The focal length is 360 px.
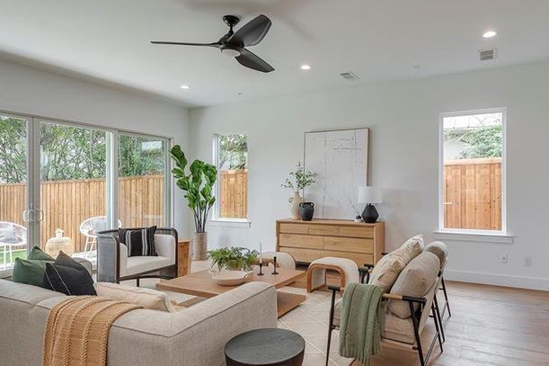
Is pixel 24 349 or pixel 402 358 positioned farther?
pixel 402 358

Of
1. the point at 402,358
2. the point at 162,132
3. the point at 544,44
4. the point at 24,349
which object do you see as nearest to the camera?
the point at 24,349

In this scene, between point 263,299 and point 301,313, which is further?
point 301,313

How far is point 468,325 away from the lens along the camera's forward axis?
315 centimetres

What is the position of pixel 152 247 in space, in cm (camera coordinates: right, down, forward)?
(-153, 84, 482)

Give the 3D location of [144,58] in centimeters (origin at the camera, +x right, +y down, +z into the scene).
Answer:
(-151, -148, 452)

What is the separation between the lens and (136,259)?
4562mm

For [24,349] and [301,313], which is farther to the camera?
[301,313]

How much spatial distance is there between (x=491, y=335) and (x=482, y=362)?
55 cm

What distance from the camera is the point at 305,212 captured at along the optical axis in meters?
5.51

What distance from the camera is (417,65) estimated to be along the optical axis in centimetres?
439

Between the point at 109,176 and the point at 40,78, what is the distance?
1.60m

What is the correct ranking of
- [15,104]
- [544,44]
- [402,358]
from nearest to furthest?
1. [402,358]
2. [544,44]
3. [15,104]

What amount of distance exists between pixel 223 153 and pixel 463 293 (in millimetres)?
4782

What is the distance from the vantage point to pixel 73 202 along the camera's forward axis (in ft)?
18.1

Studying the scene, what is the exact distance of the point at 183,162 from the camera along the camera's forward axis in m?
6.51

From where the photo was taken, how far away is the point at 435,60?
4.20m

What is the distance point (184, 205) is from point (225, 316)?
556 cm

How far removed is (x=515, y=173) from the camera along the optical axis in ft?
14.0

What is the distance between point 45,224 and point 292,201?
11.0 ft

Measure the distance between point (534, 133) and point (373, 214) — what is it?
2.29m

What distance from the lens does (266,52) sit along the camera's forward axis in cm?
420

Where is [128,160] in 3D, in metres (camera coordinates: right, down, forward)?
(-2.37, -0.36, 6.32)
